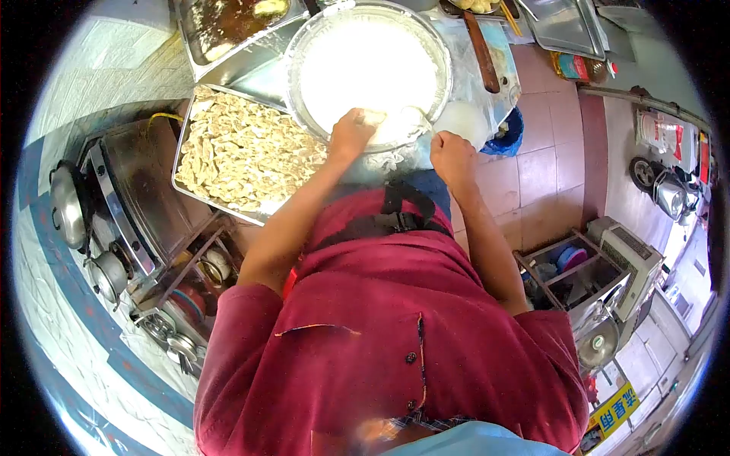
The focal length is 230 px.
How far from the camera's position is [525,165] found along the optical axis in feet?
4.325

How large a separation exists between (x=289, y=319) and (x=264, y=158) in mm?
492

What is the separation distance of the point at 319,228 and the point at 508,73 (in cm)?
71.8

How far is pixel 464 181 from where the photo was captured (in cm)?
38.2

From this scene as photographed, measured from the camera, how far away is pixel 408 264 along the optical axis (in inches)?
11.73

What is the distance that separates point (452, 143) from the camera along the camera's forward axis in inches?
14.64

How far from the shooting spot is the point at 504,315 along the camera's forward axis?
0.784ft

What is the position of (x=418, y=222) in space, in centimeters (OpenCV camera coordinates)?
(7.6, -2.8, 36.1)

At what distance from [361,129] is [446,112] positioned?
0.284 metres

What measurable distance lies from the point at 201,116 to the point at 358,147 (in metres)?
0.486

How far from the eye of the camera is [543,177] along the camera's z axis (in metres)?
1.369

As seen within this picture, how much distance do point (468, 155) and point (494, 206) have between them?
4.243 ft

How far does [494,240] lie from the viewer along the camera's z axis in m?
0.381

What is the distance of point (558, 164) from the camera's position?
51.88 inches

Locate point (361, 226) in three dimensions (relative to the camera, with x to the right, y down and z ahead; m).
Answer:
(-0.013, -0.020, 0.359)

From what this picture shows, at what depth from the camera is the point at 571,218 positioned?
61.27 inches

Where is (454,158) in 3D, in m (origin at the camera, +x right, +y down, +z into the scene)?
(0.149, -0.145, 0.377)
